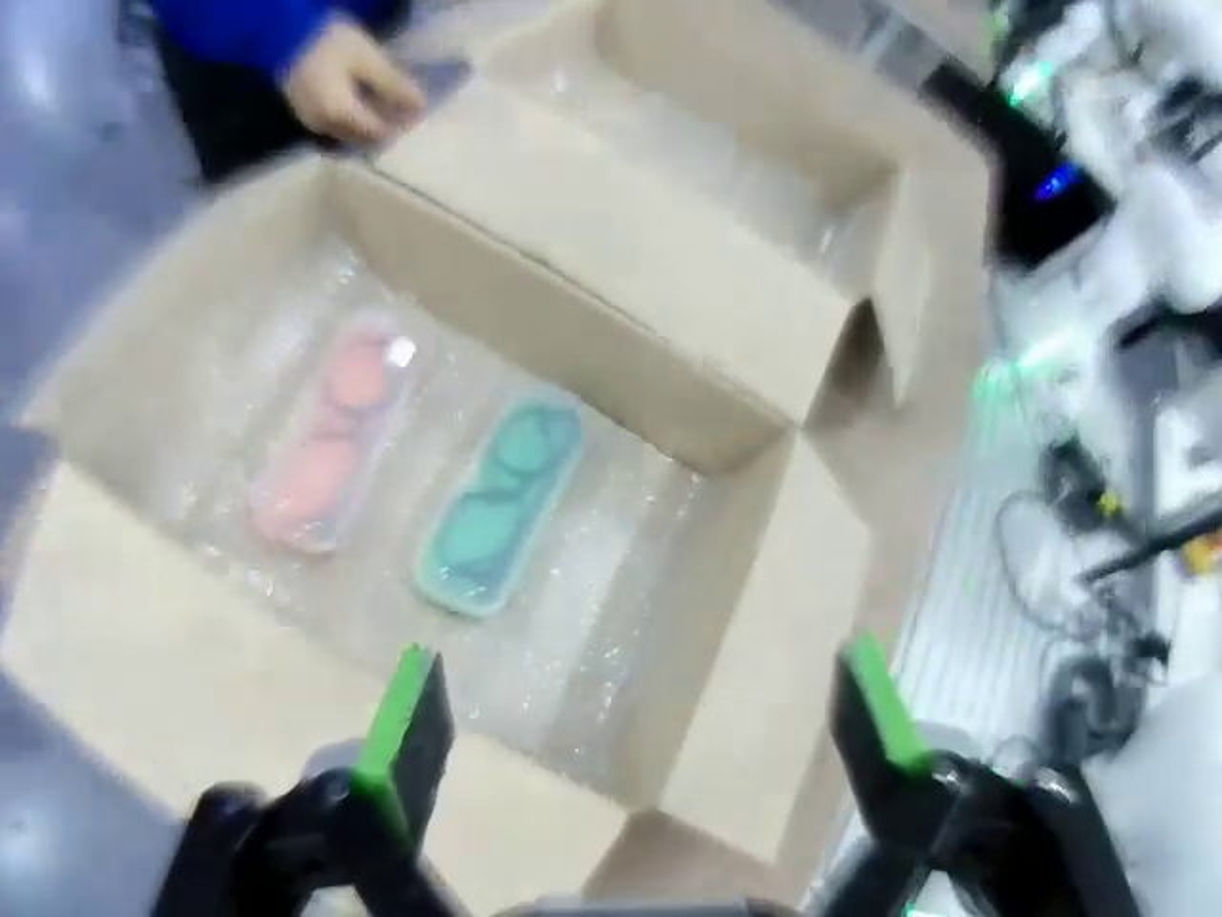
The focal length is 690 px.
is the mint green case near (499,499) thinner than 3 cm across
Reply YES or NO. NO
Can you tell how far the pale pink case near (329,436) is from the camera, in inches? 16.9 in
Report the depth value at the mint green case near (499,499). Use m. 0.430 m
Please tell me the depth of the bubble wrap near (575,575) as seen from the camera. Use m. 0.455 m
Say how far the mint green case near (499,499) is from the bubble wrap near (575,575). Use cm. 7.4 cm
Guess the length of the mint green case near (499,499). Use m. 0.155 m
